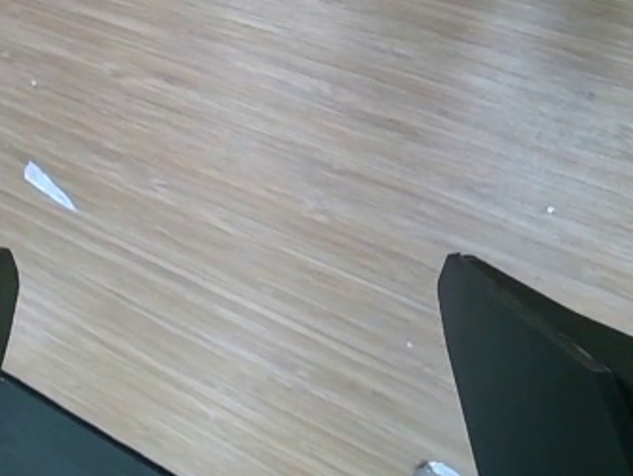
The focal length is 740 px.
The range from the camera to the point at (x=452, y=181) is 271 millimeters.
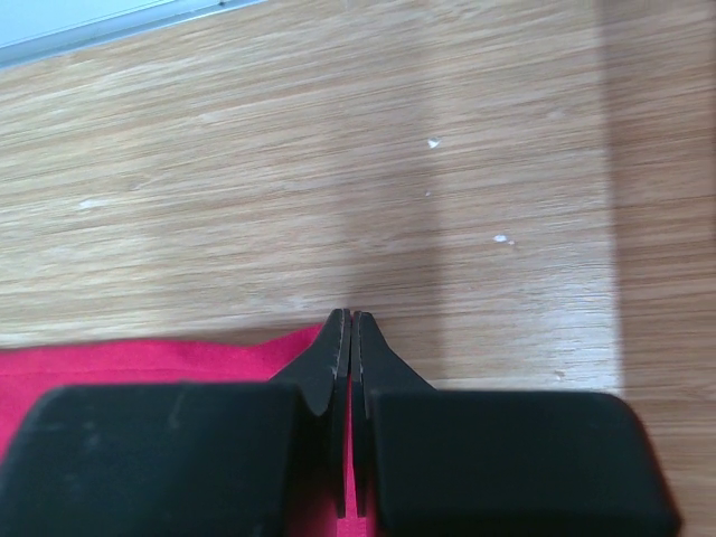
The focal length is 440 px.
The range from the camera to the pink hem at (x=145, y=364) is 175 millimeters.
